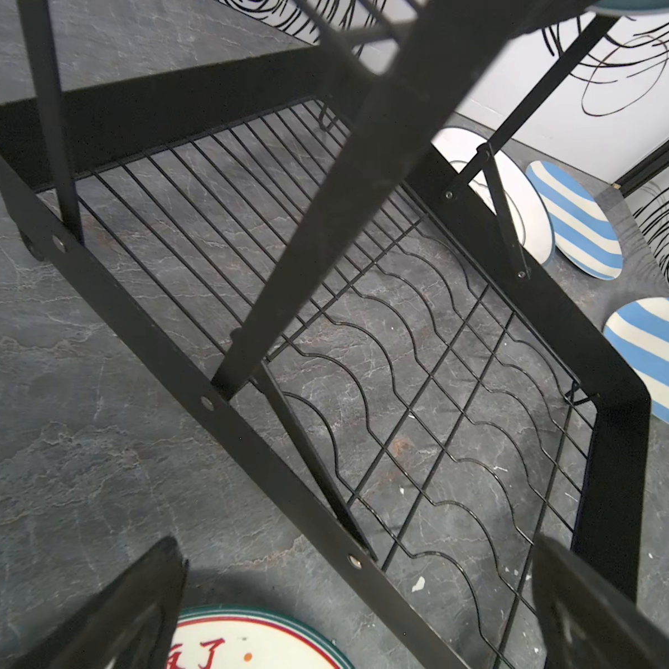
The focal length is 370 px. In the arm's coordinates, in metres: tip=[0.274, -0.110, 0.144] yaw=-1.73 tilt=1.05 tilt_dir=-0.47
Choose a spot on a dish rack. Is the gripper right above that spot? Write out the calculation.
Dish rack: at (368, 372)
Spot straight below the gripper: (241, 554)
Offset right in the picture ~ 0.076 m
Offset up in the picture ~ 0.112 m
Picture right, in the arm's axes = (cos(yaw), sin(yaw)) = (cos(-1.73), sin(-1.73)) = (-0.159, -0.987)
Picture up, in the arm's axes = (-sin(yaw), cos(yaw)) = (0.987, -0.159)
Move = offset right * picture right + offset up * picture up = 0.076 * (-0.159, -0.987) + 0.112 * (0.987, -0.159) = (0.098, -0.093) m
Target = tip + move = (0.274, -0.110) + (0.098, -0.093) = (0.372, -0.203) m
Distance to move = sqrt(0.098**2 + (-0.093)**2) = 0.135 m
Lined up (within 0.02 m)? 0.135 >= 0.02, so no
